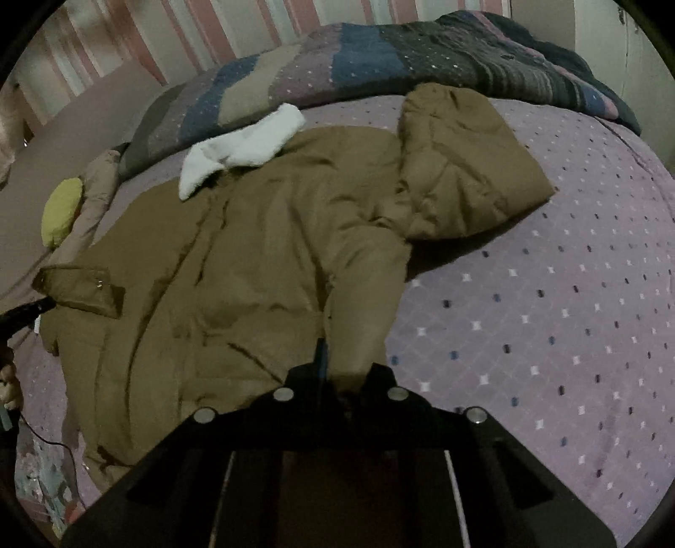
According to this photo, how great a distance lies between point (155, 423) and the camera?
0.551 ft

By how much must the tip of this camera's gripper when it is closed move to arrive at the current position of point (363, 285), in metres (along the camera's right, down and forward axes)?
(0.017, -0.031, 0.063)

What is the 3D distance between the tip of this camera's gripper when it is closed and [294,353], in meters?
0.071

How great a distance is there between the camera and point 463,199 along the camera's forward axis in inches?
8.73

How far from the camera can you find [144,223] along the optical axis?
0.347m

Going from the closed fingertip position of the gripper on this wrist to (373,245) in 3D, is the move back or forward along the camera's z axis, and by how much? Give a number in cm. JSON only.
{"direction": "forward", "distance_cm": 8.3}

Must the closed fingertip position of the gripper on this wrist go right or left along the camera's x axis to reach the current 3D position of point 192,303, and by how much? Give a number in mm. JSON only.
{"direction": "left", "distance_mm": 146}

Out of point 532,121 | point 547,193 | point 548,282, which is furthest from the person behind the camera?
point 532,121

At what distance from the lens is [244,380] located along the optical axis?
18.2 centimetres

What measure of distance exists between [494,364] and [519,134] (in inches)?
15.58

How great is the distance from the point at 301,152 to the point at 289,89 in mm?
301

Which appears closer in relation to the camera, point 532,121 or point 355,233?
point 355,233

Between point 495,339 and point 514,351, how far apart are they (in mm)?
22

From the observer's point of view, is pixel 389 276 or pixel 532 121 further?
pixel 532 121

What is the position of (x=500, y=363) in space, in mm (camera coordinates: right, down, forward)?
(141, 75, 188)

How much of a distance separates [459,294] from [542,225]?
152 millimetres

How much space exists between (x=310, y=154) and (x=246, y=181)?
100 mm

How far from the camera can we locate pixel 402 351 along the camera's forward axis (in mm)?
219

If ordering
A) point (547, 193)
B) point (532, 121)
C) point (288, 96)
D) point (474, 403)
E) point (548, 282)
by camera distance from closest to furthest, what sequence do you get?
point (474, 403) → point (548, 282) → point (547, 193) → point (532, 121) → point (288, 96)

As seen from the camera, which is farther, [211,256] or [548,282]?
[211,256]

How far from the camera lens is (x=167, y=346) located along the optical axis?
0.199m

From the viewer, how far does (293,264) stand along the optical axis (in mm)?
233

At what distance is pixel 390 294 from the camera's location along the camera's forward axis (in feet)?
0.607

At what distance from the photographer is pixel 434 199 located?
0.743ft

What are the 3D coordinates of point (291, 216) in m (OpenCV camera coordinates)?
(-0.049, -0.064, 0.263)

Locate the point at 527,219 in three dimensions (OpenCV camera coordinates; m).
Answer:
(0.227, -0.070, 0.248)

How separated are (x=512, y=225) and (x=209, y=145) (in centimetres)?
50.5
